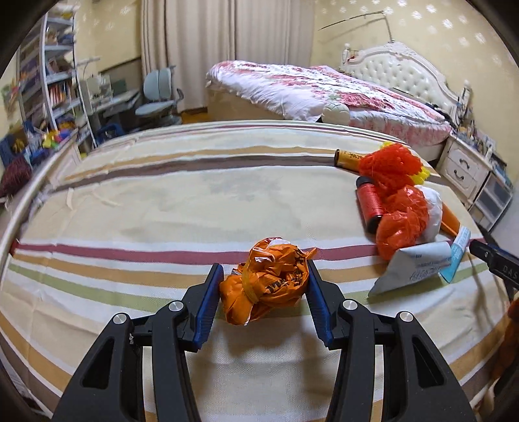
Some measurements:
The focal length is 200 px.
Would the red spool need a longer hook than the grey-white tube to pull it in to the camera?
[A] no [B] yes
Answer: B
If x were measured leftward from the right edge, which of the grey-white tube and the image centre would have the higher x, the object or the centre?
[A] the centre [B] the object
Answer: A
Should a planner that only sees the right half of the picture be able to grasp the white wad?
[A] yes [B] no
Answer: A
